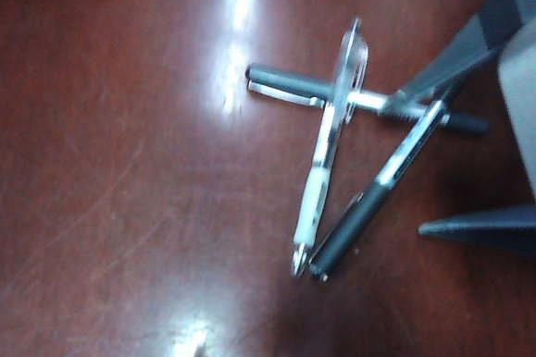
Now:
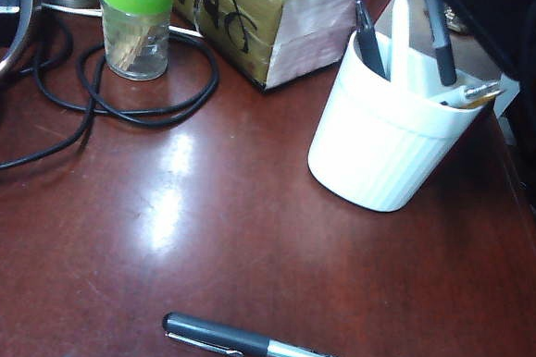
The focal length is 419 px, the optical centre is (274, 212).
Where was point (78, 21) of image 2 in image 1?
out of view
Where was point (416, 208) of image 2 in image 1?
out of view
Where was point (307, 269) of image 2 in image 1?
[390, 24]
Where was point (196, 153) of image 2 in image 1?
out of view
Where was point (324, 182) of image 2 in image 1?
out of view
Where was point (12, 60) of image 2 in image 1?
out of view
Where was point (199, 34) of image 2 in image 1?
out of view
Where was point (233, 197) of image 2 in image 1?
out of view
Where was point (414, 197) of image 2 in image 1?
out of view
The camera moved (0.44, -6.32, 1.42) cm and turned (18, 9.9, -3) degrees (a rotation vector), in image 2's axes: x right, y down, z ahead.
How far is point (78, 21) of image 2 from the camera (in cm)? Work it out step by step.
Match in image 1: out of view, so can't triangulate
Depth ≈ 37.1 cm
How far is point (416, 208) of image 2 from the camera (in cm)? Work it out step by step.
Match in image 1: out of view, so can't triangulate
Depth ≈ 32.2 cm
